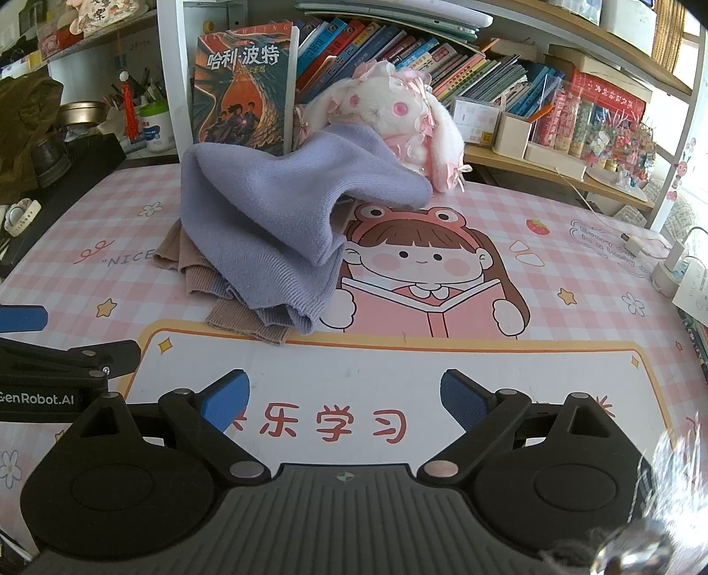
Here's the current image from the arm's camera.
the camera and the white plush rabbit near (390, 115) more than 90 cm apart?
No
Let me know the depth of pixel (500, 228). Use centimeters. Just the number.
38.6
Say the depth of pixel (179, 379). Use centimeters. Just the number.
22.5
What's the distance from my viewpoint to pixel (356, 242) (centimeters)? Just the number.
34.9
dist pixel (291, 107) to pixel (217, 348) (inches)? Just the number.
14.2
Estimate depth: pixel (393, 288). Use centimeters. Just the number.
30.2
